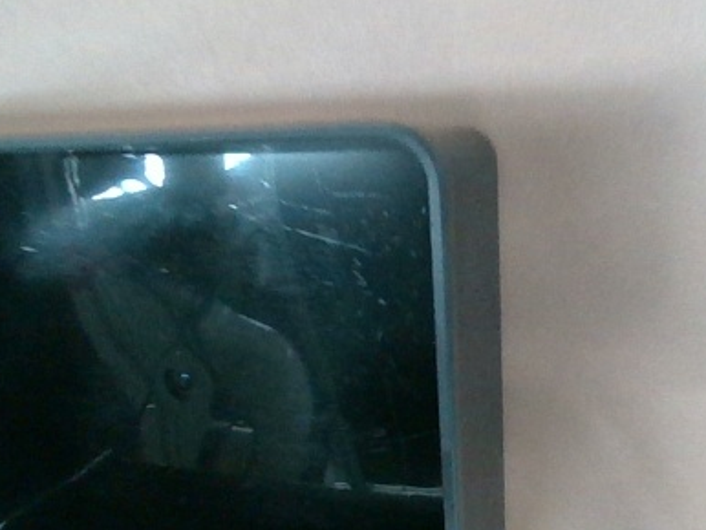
From the surface at (363, 465), how far is the surface at (106, 243)?
A) 1.7 inches
B) 3.1 inches
C) 10.4 inches
D) 5.7 inches
=> D
What's the distance from my viewpoint to the surface at (59, 116)?
A) 8.6 inches
B) 12.9 inches
=> B
Which is the closer of the two, the surface at (470, 94) or the surface at (110, 236)?
A) the surface at (470, 94)
B) the surface at (110, 236)
=> A
Distance, the surface at (470, 94) to the surface at (469, 214)?
A) 3.5 inches
B) 6.1 inches
=> A
What is the depth value of the surface at (363, 465)?
A) 27.1 inches
B) 11.6 inches
C) 17.8 inches
=> B
Say the depth of the surface at (469, 214).
A) 1.5 inches
B) 15.3 inches
C) 3.2 inches
D) 7.1 inches
=> D
Depth of the surface at (529, 523) from the viewer?
A) 7.9 inches
B) 23.4 inches
C) 11.4 inches
D) 16.3 inches
=> C
